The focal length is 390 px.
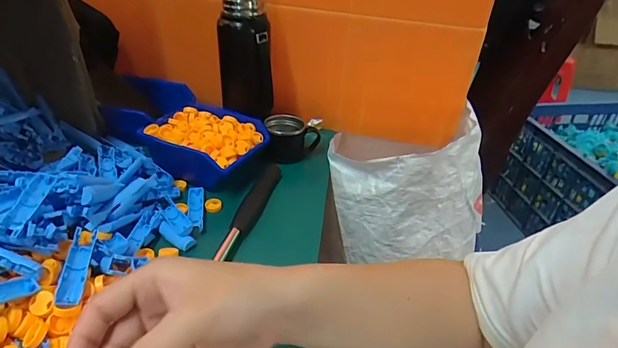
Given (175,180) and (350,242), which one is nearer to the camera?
(175,180)

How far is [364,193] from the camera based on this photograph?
52.6 centimetres

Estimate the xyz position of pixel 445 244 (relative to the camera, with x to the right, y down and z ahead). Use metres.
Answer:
(0.200, 0.103, 0.570)

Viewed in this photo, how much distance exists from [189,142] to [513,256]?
1.241ft

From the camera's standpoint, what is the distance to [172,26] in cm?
59.6

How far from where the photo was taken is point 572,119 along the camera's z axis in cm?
162.3

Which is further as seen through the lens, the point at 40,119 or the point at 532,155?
the point at 532,155

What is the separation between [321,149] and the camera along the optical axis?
1.959ft

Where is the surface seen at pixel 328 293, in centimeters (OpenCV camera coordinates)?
(1.4, 8.5, 27.3)

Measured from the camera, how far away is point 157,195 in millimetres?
472

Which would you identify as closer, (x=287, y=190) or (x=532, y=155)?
(x=287, y=190)

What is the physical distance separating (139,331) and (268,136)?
326 millimetres

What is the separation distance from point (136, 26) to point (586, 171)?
4.203 ft

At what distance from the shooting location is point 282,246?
1.990 ft

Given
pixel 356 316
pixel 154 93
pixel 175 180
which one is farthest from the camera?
pixel 154 93

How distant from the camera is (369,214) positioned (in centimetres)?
53.7

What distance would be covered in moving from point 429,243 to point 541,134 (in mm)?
1151

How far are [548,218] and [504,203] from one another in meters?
0.257

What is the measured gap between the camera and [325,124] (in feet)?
2.137

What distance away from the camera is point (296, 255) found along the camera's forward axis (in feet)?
2.025

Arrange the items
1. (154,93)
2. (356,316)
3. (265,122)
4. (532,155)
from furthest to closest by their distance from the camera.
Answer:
(532,155) > (154,93) > (265,122) > (356,316)

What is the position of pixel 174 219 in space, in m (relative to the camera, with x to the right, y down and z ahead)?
(-0.150, 0.051, 0.434)

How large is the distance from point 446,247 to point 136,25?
583 millimetres
